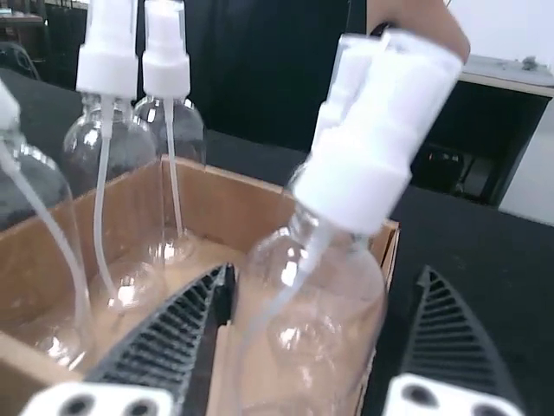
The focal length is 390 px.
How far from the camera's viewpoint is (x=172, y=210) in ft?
0.823

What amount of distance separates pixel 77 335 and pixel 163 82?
0.413ft

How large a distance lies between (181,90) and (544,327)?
23.5cm

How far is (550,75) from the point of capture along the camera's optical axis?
1.387m

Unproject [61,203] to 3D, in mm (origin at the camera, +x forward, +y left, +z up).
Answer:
(144, 77, 0)

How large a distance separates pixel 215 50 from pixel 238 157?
0.981ft

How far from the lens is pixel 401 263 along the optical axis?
0.261 m

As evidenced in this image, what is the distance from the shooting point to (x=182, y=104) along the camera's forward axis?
202 mm

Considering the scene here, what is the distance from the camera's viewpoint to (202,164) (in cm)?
23.1

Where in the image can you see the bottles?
(312, 347)

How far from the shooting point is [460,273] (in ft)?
0.841

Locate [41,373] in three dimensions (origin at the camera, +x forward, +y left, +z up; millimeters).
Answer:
(116, 68, -50)

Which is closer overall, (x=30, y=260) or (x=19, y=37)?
(x=30, y=260)

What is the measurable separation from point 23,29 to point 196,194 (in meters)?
2.064

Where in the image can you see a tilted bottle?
(312, 286)

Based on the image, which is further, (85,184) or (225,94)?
(225,94)

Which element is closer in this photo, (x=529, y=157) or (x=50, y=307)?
(x=50, y=307)

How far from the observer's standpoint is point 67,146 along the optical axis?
16.2 centimetres

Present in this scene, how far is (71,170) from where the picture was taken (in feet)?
0.538
